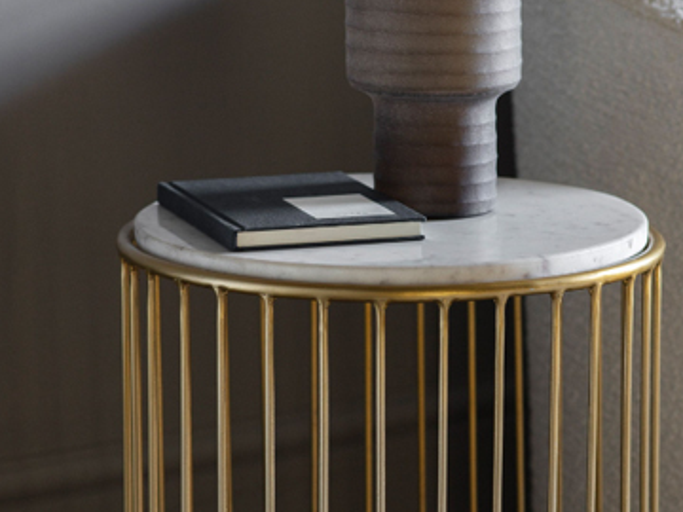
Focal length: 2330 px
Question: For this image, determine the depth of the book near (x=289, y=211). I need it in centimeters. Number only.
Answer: 170.3

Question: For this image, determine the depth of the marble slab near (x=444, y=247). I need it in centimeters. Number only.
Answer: 167.6

